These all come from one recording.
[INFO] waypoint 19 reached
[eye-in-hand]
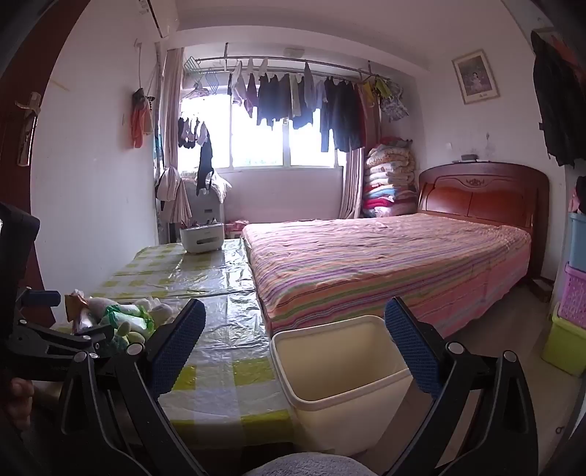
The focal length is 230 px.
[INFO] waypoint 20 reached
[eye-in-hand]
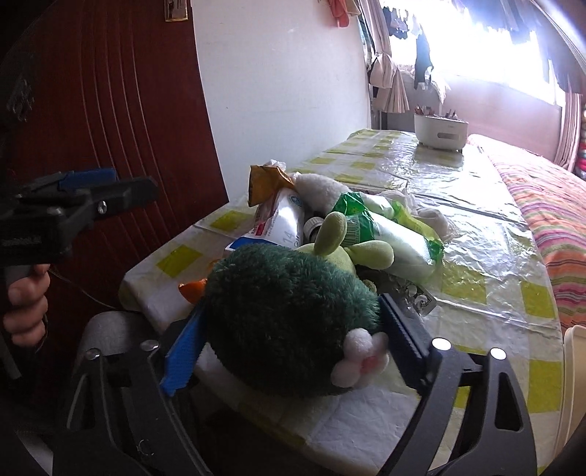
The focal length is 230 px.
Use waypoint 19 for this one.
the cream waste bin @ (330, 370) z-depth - 0.4 metres
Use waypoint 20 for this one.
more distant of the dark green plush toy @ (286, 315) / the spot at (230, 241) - the spot at (230, 241)
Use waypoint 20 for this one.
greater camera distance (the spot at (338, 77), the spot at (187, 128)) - the spot at (338, 77)
